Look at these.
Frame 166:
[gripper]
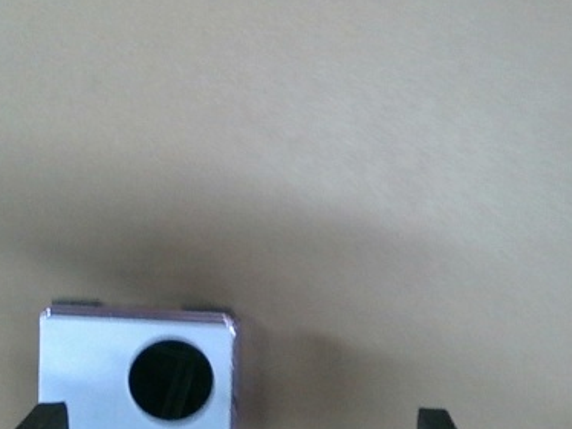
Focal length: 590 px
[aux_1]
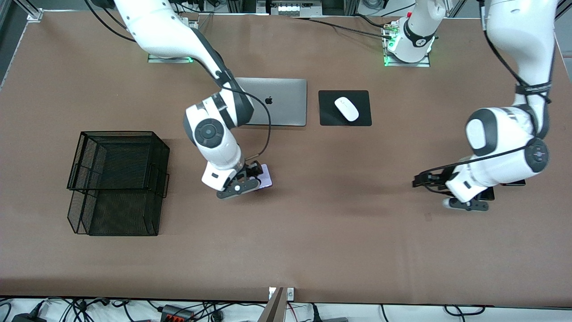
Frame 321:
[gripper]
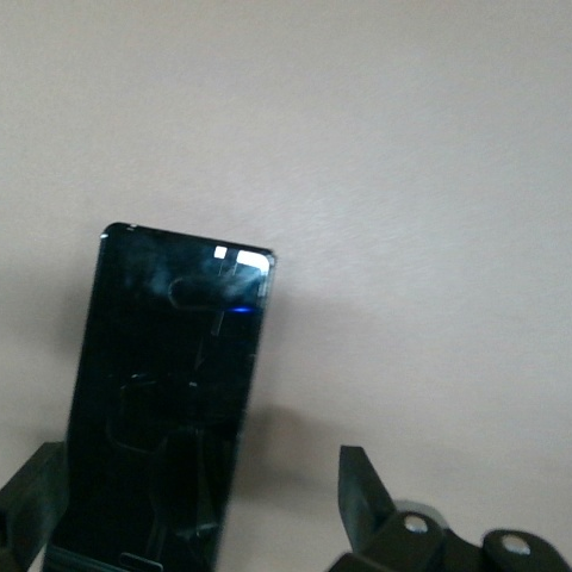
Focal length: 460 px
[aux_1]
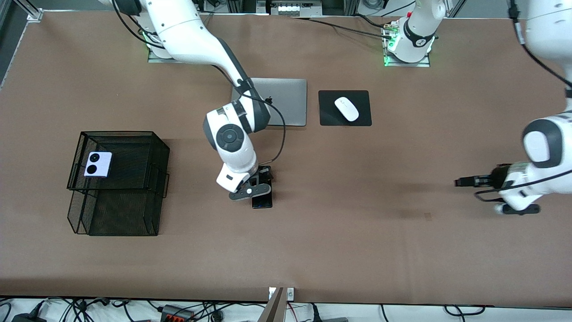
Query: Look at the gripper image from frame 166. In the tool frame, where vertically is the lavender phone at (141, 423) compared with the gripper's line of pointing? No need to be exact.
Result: 3 centimetres down.
